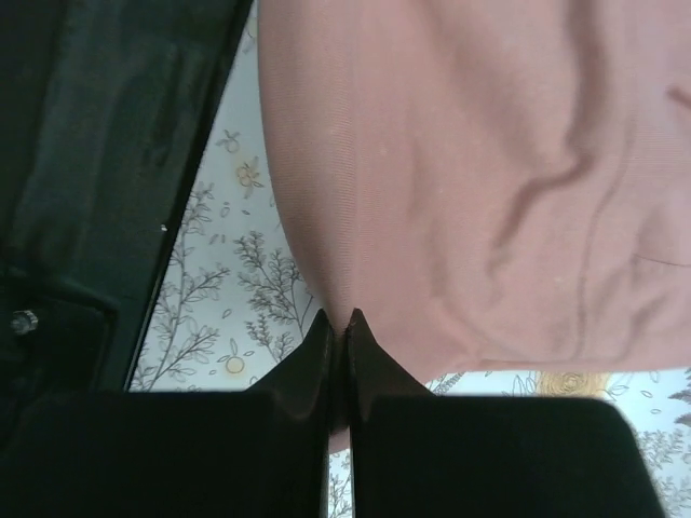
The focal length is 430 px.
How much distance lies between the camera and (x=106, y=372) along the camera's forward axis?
20.7 centimetres

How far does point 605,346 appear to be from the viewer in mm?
232

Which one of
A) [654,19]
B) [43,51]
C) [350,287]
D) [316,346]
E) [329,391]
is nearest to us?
[329,391]

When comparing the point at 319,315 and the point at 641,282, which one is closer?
the point at 319,315

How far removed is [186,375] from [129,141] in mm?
115

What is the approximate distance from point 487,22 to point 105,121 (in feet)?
0.57

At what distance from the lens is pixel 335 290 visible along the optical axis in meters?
0.13

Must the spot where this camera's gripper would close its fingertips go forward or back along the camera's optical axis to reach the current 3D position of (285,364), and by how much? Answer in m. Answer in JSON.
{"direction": "back", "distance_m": 0.055}

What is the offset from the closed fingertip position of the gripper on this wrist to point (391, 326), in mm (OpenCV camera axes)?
(23, 11, 53)

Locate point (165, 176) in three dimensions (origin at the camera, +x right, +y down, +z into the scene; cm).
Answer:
(-8.2, -4.0, 19.3)

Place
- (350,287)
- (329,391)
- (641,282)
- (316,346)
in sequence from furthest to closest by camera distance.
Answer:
(641,282) > (350,287) > (316,346) > (329,391)

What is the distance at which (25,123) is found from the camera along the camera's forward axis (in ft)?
0.59

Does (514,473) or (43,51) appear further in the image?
(43,51)

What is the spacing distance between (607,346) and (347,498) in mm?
219

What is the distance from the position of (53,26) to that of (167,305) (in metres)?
0.13

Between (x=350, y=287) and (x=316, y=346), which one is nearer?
(x=316, y=346)

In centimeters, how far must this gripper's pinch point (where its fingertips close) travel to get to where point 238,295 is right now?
7.9

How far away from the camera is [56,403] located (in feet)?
0.11

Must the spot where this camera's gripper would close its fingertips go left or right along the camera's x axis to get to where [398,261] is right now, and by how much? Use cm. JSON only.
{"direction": "right", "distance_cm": 2.6}

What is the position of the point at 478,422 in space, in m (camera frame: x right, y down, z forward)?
(0.010, 0.012, 0.032)

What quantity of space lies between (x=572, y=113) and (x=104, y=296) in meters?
0.24

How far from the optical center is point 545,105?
0.652 feet

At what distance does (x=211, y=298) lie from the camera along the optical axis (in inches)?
8.16

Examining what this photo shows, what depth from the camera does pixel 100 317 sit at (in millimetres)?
203

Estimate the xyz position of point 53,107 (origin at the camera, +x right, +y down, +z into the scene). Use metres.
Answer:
(-0.126, -0.067, 0.180)

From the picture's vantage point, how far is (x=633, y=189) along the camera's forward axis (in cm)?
21.4

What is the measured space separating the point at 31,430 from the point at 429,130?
0.19m
